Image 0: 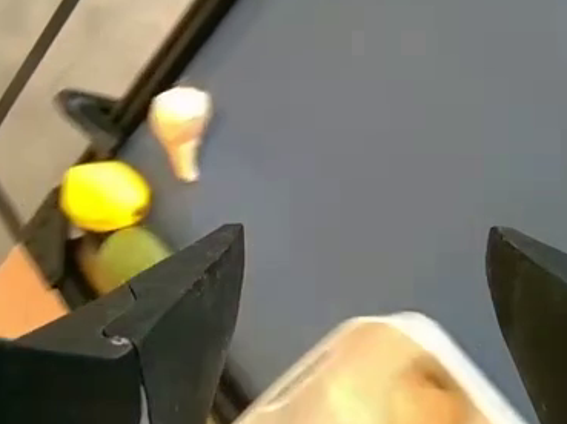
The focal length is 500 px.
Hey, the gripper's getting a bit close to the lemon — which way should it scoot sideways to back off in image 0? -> right
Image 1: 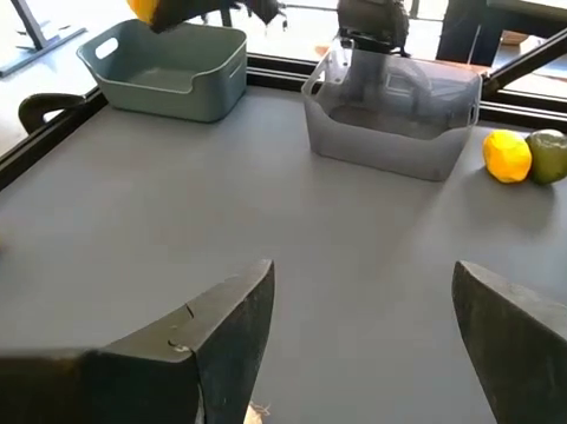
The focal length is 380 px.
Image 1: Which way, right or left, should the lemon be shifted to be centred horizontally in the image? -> left
